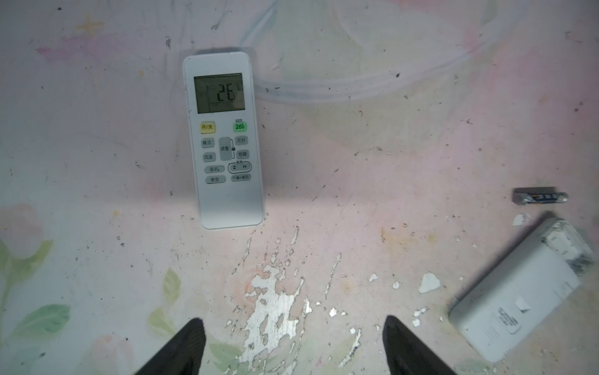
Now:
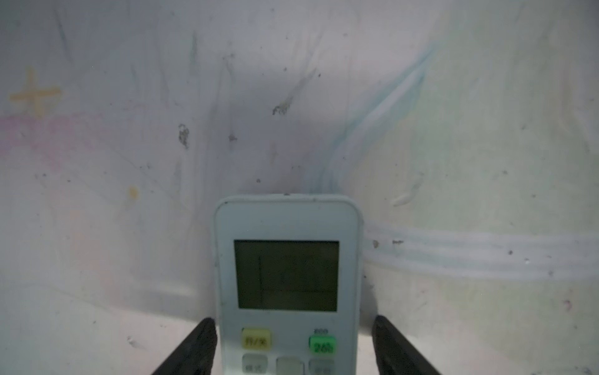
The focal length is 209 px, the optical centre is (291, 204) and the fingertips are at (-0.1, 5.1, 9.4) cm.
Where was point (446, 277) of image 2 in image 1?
[303, 104]
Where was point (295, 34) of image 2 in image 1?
out of view
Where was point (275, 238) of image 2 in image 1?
[213, 75]
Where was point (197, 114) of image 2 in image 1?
[174, 31]
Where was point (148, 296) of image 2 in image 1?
[148, 133]
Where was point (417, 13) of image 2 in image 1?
out of view
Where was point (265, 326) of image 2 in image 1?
[212, 120]
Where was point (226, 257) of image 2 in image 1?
[190, 86]
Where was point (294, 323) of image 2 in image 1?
[225, 117]
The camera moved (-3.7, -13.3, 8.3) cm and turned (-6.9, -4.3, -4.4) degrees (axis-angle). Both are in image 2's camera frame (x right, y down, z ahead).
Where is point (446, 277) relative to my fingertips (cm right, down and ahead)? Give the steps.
Match in image 1: (303, 104)
Lens distortion: small, but non-square pixels can throw off triangulation
Depth by eye: about 9.1 cm
Right of the camera: about 6.8 cm
Down from the camera: about 2.9 cm
Offset = (right, down, depth) - fingertips = (6.8, 2.9, 9.1) - (-0.1, 5.1, 9.4) = (6.9, -2.2, -0.3) cm
Between the fingers? no
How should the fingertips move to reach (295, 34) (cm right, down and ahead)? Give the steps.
Match in image 1: out of view, so can't triangulate
Depth by eye: about 7.9 cm
Right of the camera: about 0.1 cm
Down from the camera: about -6.0 cm
Offset = (right, down, depth) - fingertips = (0.1, -6.0, 7.9) - (-0.1, 5.1, 9.4) = (0.2, -11.1, -1.5) cm
Between the fingers? no
